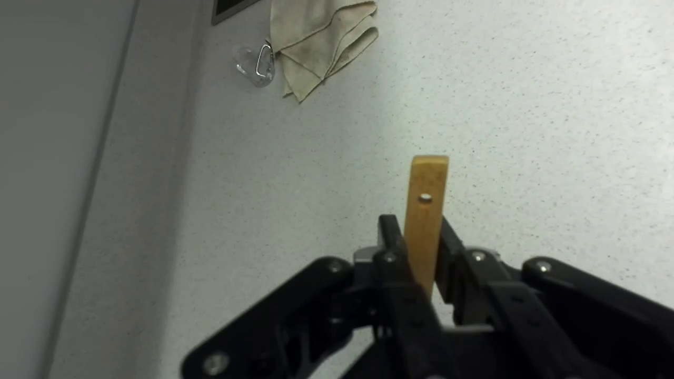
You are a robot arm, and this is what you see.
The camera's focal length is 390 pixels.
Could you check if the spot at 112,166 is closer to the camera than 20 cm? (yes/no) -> No
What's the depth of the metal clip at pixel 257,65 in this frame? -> 53.2 cm
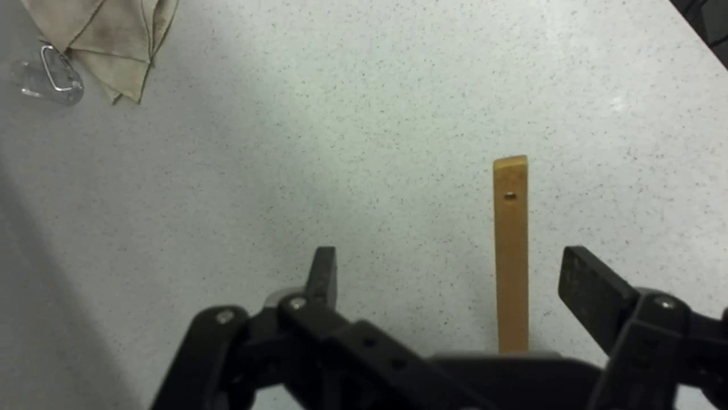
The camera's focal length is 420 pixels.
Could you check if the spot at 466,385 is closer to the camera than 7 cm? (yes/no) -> No
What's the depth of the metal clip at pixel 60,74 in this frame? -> 42.2 cm
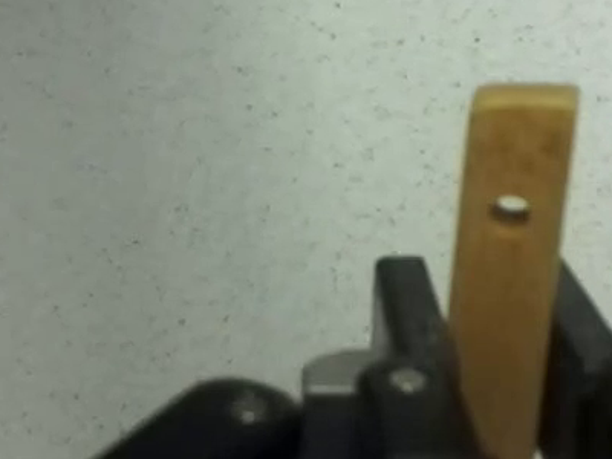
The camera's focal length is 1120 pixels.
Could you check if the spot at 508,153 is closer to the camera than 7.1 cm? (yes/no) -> No
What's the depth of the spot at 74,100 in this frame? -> 42.1 cm
